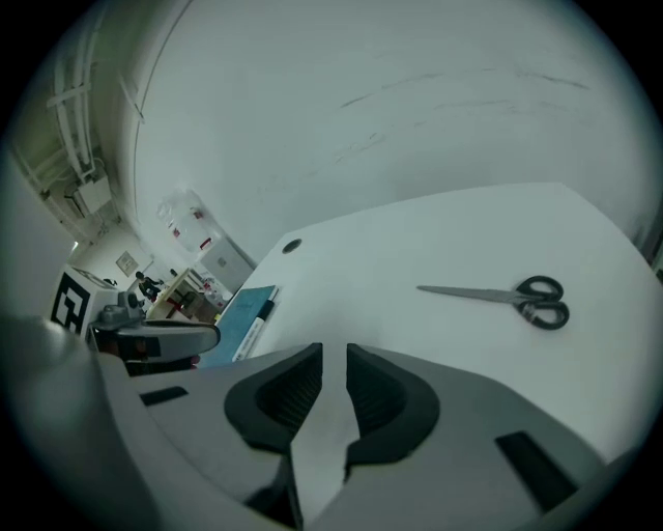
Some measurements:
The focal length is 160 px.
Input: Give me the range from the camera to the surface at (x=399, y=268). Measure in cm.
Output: I'd estimate 22.2 centimetres.
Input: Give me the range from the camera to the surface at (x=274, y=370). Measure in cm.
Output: I'd estimate 6.3 centimetres.
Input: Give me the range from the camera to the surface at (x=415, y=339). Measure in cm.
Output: I'd estimate 14.2 centimetres.
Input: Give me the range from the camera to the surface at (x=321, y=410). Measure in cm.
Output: I'd estimate 12.5 centimetres.
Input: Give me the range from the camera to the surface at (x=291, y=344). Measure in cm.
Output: I'd estimate 20.3 centimetres.
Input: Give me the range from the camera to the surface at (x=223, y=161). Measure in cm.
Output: I'd estimate 63.8 centimetres.
